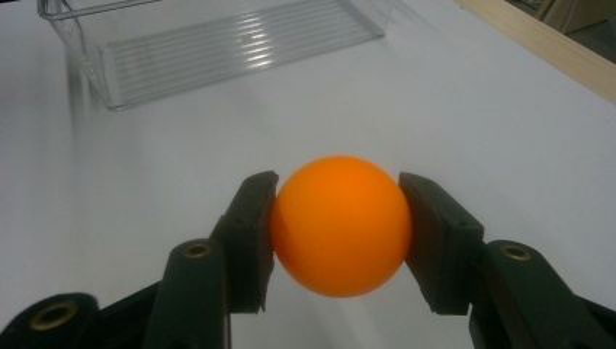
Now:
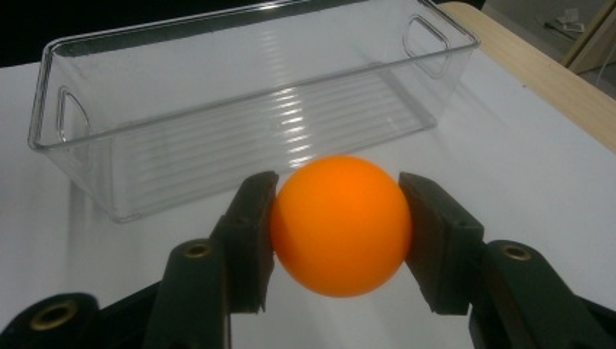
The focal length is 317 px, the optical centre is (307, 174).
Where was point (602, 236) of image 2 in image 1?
[513, 105]
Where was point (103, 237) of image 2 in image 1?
[101, 121]
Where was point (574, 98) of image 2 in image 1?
[507, 20]
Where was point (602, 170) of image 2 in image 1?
[519, 63]
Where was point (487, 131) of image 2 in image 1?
[428, 39]
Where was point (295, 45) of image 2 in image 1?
out of view
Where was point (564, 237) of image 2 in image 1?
[484, 107]
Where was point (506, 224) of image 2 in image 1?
[438, 100]
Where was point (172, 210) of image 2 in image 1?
[158, 100]
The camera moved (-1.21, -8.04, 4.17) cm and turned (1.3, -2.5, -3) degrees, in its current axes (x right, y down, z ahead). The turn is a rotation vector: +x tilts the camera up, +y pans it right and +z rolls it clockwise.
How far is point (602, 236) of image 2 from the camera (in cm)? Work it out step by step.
Same point in image 1: (513, 105)
Lens distortion: small
Corrected for the turn = (513, 105) rotated by (-1.3, 2.5, 3) degrees = (536, 122)
Shift in y = 122 - 236 = -114 px
Pixels from centre = 122 - 174 = -52 px
Depth = (focal length * move down - pixels from centre * move ahead) / shift = (317 * (-8.04) - (-52) * 4.17) / (-114) = (-2548.68 - (-216.84)) / (-114) = -2331.84 / (-114) = 20.5 cm
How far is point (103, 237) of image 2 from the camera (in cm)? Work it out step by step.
Same point in image 1: (101, 121)
Lens distortion: small
Corrected for the turn = (101, 121) rotated by (-1.3, 2.5, 3) degrees = (124, 120)
Shift in y = 120 - 237 = -117 px
Pixels from centre = 120 - 174 = -54 px
Depth = (focal length * move down - pixels from centre * move ahead) / shift = (317 * (-8.04) - (-54) * 4.17) / (-117) = (-2548.68 - (-225.18)) / (-117) = -2323.5 / (-117) = 19.9 cm
